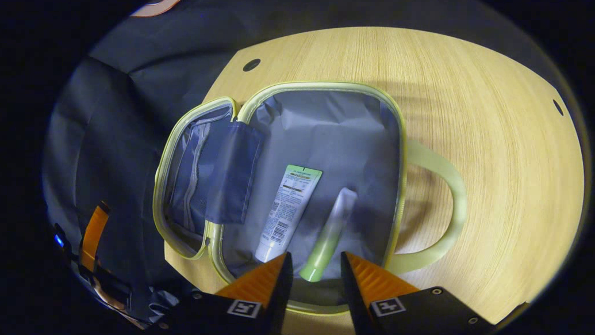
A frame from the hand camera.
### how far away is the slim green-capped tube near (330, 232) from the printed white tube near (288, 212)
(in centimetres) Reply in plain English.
Roughly 6.2 centimeters.

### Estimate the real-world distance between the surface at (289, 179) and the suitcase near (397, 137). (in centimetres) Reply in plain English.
Roughly 14.9 centimeters.

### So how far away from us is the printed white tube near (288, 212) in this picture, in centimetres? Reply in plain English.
It's 22.6 centimeters away.

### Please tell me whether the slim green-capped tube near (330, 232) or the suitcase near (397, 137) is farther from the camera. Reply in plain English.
The slim green-capped tube is more distant.

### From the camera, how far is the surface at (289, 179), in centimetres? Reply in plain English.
Depth: 24.9 centimeters.

